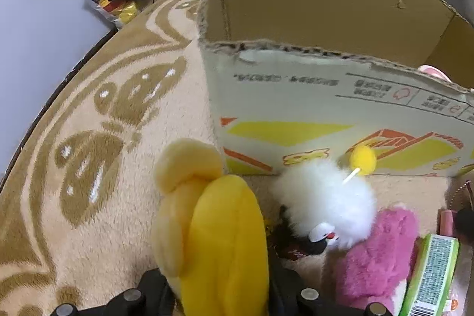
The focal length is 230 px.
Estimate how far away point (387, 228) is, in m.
0.098
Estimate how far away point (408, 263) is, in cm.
9.3
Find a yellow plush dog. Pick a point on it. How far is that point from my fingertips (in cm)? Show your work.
Where the fingertips would meet: pixel (220, 252), depth ≈ 13.1 cm
Yellow plush dog: pixel (224, 261), depth ≈ 7.2 cm
Forward = object depth - fingertip depth = 7.2 - 13.1 = -5.9 cm
Right of the fingertips ≈ 0.1 cm
Down from the fingertips ≈ -1.2 cm
Distance = sqrt(forward^2 + right^2 + down^2) = sqrt((-5.9)^2 + 0.1^2 + (-1.2)^2) = 6.0 cm
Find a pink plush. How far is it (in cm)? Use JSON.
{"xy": [375, 254], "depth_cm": 9.6}
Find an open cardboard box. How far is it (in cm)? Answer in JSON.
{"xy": [299, 114], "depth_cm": 8.9}
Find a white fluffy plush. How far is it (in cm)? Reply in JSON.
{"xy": [325, 204], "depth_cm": 10.3}
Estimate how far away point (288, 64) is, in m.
0.062
